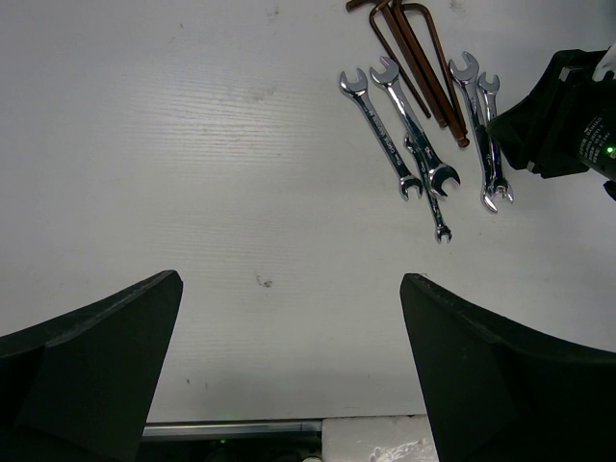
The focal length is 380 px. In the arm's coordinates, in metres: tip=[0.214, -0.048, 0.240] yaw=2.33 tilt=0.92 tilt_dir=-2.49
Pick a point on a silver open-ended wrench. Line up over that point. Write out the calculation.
Silver open-ended wrench: pixel (501, 187)
Where the gripper would land: (267, 260)
Offset right in the image ≈ 0.248 m
Offset up in the image ≈ 0.078 m
Image right, in the arm's axes = (cos(yaw), sin(yaw)) = (cos(2.33), sin(2.33)) = (-0.688, 0.725)
Image up, in the arm's axes = (-sin(yaw), cos(yaw)) = (-0.725, -0.688)
Move = offset right · image right + offset up · image up = 0.248 · (-0.688, 0.725) + 0.078 · (-0.725, -0.688) = (-0.227, 0.126) m
New position = tip + move = (0.214, -0.048) + (-0.227, 0.126) = (-0.013, 0.078) m
Distance to move = √((-0.227)² + 0.126²) = 0.260 m
Lined up before the move (within 0.02 m)? 0.260 ≥ 0.02, so no
